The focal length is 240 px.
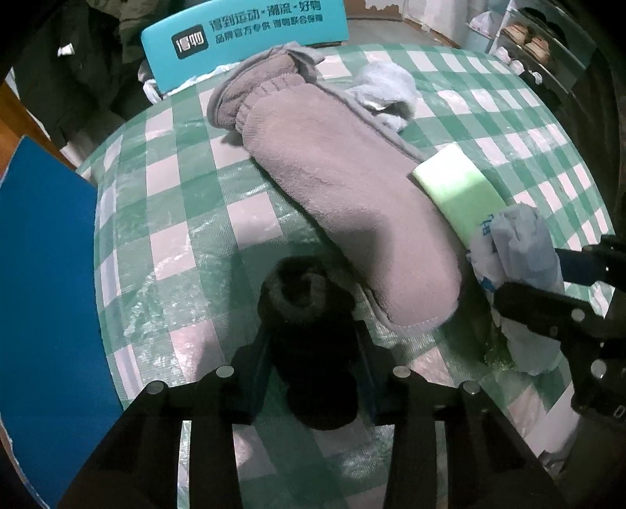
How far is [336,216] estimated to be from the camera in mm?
114

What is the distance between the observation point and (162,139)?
161 mm

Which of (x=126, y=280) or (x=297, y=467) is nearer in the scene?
(x=297, y=467)

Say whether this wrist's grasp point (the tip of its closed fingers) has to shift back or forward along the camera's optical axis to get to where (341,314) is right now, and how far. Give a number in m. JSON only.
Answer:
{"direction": "back", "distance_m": 0.026}

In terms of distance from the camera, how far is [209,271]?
0.452ft

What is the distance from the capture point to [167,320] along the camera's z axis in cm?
12.5

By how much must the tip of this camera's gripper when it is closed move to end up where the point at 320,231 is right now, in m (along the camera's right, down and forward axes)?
(0.006, -0.055, 0.019)

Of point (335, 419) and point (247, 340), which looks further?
point (247, 340)

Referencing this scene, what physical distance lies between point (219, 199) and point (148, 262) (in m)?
0.066

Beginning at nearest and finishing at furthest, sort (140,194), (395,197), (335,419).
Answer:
(335,419)
(395,197)
(140,194)

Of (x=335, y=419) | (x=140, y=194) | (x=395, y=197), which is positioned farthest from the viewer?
(x=140, y=194)

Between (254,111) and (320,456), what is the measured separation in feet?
0.664

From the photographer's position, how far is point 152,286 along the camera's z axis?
0.129 m

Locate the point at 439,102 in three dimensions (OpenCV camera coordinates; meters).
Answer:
(0.132, -0.166, 0.180)

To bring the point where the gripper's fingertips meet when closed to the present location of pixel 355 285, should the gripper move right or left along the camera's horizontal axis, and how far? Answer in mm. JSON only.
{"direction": "right", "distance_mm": 26}

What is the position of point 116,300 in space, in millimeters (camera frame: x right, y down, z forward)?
(-133, 25, 122)

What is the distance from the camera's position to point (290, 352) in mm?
96

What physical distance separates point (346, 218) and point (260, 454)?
141 mm

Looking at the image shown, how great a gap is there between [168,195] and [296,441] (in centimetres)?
18.4

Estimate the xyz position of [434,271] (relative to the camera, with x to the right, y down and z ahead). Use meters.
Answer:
(0.065, 0.004, 0.115)

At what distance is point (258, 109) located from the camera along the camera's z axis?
0.114 meters

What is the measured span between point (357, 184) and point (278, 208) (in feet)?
0.193

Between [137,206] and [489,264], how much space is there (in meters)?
0.228

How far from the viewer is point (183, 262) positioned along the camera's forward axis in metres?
0.137

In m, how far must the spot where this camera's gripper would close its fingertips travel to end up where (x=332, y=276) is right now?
0.032

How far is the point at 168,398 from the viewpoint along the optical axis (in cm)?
6.3

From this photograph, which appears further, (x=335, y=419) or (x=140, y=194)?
(x=140, y=194)
